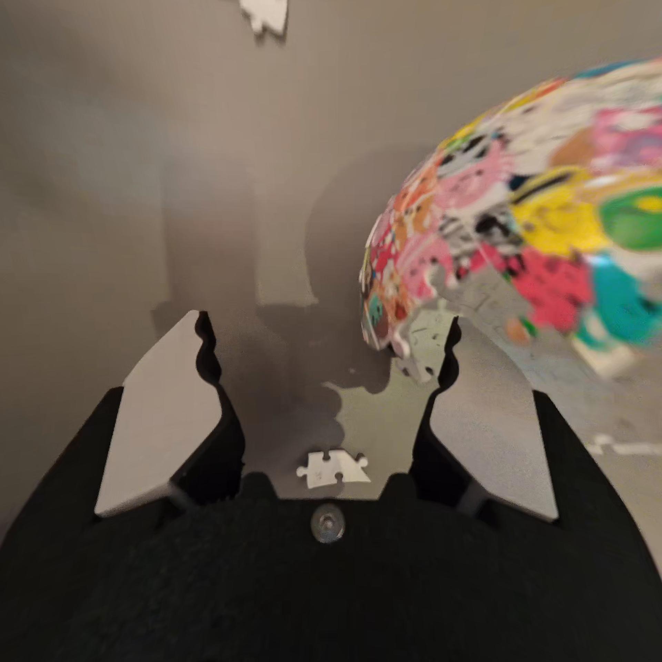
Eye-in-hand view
Relative to the camera, is the spot at pixel x=167, y=381 nearer than the spot at pixel x=231, y=277? Reply YES or NO.
YES.
Compare the spot at pixel x=98, y=129 with the spot at pixel x=625, y=458: which one is closer to the camera?
The spot at pixel x=98, y=129.
Less than 30 centimetres from the camera: is that where the spot at pixel x=409, y=154 is? Reply YES or NO.
YES.
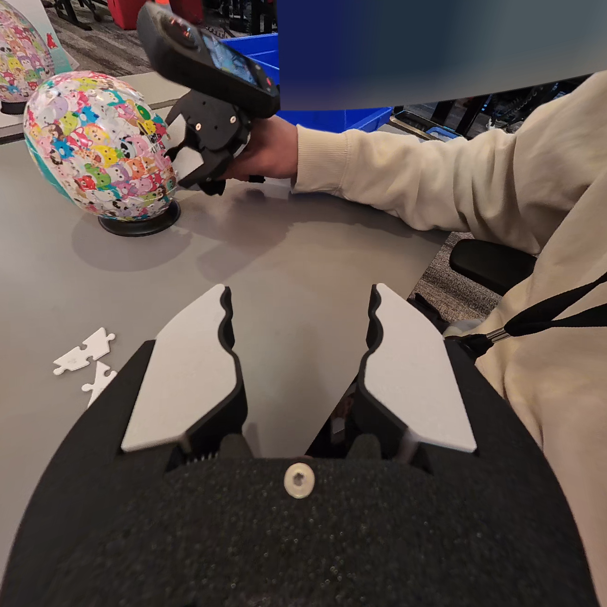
Relative to the camera, is the spot at pixel x=225, y=457 nearer than the spot at pixel x=254, y=362? Reply YES or NO.
YES.
Compare the spot at pixel x=417, y=424 with the spot at pixel x=478, y=287: which one is closer to the camera?
The spot at pixel x=417, y=424.
Less than 10 centimetres from the camera: is that where the spot at pixel x=168, y=128 is? Reply YES or NO.
NO.
